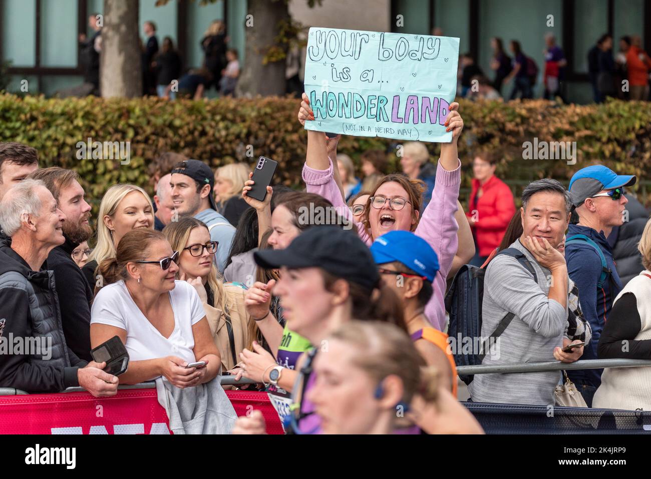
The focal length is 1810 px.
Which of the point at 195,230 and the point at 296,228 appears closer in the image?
the point at 296,228

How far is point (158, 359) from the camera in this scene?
29.3 ft

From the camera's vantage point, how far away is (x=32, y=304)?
866 cm

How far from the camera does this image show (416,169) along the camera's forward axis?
20.3m

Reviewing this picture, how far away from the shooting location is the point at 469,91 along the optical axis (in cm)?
3195

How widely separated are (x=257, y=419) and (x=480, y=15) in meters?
33.3

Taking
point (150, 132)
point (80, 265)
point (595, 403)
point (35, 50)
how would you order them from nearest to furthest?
point (595, 403) → point (80, 265) → point (150, 132) → point (35, 50)

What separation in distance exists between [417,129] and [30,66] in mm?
27010

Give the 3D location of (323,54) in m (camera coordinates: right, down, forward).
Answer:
(-0.01, -1.11, 10.87)

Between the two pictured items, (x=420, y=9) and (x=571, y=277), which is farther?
(x=420, y=9)

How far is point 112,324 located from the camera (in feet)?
29.6

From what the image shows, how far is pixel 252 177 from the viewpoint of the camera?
38.4 feet

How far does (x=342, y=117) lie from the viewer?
1075 centimetres

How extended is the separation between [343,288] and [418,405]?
85 cm

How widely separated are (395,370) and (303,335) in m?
1.09

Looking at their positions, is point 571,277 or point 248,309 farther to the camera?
point 571,277

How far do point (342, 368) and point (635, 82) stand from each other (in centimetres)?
2997

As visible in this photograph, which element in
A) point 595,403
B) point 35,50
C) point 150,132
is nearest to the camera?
point 595,403

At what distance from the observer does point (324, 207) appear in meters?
8.98

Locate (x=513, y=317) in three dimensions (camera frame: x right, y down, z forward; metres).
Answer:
(1.01, 0.42, 9.73)

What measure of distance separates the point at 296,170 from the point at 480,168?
18.9ft

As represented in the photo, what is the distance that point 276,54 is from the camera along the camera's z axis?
2766 cm

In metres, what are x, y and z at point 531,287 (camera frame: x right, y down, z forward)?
(1.09, 0.26, 9.59)
